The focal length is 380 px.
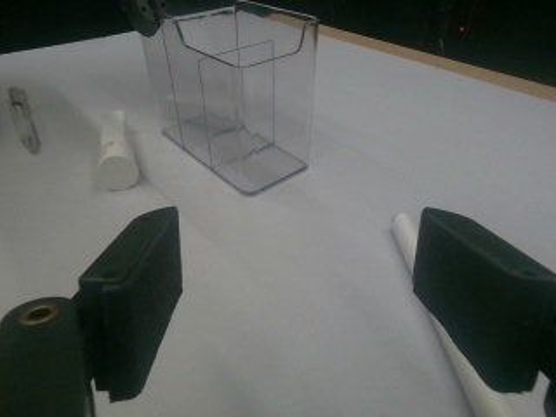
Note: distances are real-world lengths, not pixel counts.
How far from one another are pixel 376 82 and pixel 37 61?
1.366 feet

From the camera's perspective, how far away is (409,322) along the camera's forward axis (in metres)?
0.181

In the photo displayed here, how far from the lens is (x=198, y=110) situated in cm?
24.6

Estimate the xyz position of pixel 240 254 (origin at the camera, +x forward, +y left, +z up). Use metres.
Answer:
(0.213, 0.021, -0.026)

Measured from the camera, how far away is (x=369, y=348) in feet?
0.557

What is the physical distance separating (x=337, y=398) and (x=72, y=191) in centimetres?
21.4

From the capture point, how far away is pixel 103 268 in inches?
2.57

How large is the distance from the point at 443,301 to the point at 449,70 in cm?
47.7

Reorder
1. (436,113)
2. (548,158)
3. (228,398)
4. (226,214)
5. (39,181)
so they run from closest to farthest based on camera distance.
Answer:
(228,398) → (226,214) → (39,181) → (548,158) → (436,113)

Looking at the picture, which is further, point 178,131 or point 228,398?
point 178,131

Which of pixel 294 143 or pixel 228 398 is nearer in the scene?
pixel 228 398

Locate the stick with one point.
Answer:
(410, 238)

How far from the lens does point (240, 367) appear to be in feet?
0.528

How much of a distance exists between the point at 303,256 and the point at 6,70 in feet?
1.489

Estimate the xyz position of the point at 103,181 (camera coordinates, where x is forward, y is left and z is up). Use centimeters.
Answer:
(24.8, 11.8, 1.8)

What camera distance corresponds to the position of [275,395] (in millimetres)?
152

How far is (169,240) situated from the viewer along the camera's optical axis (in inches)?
3.30

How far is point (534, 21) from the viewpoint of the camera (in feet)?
5.278
